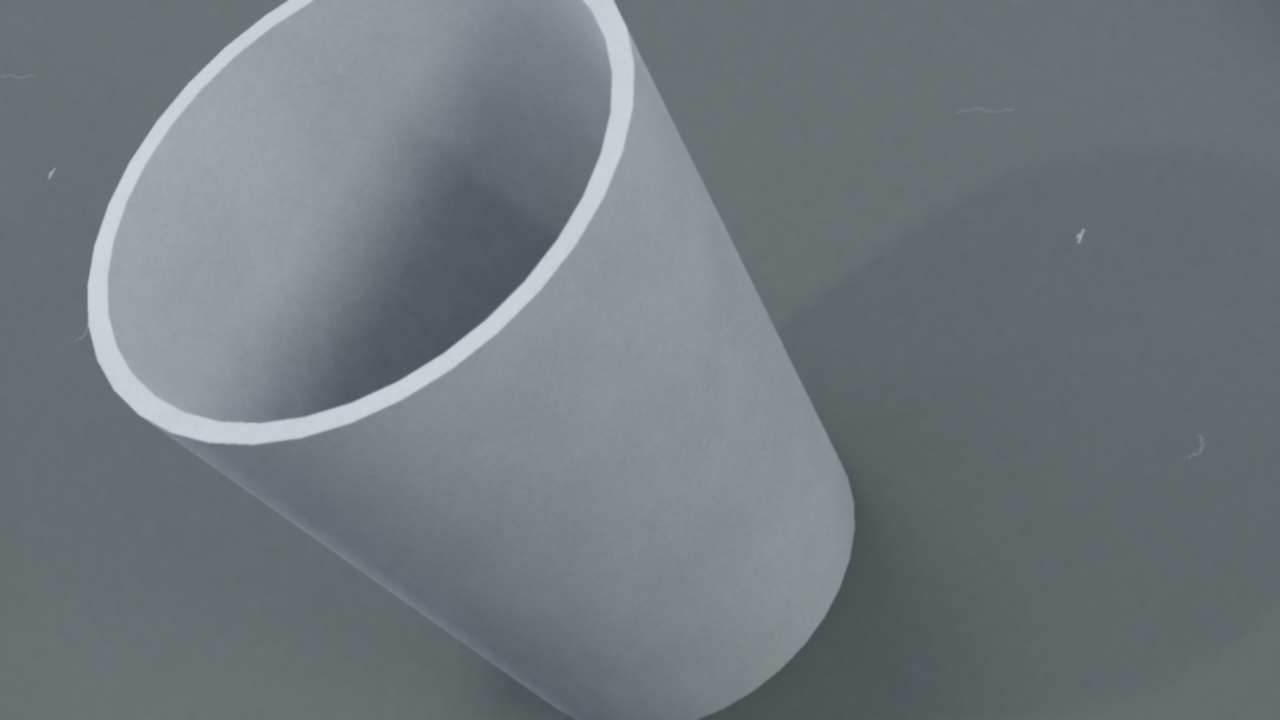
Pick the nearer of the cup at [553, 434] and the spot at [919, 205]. the cup at [553, 434]
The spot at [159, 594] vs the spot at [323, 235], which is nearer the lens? the spot at [323, 235]
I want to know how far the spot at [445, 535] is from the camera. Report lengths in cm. 39.4 centimeters
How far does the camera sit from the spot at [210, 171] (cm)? 42.5 centimeters
